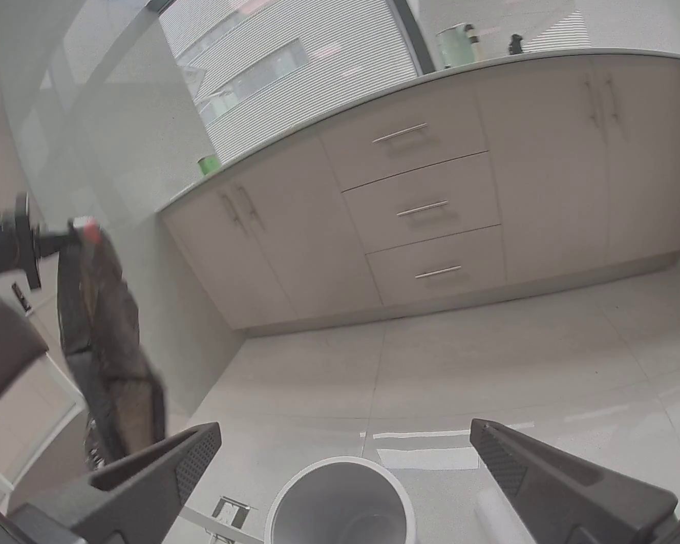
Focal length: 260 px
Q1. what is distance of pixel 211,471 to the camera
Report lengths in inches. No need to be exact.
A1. 27 in

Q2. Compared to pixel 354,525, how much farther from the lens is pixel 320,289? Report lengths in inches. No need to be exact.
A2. 23 in

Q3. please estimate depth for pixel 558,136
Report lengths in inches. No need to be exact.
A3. 22 in

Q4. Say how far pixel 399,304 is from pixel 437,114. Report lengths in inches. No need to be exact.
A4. 25 in

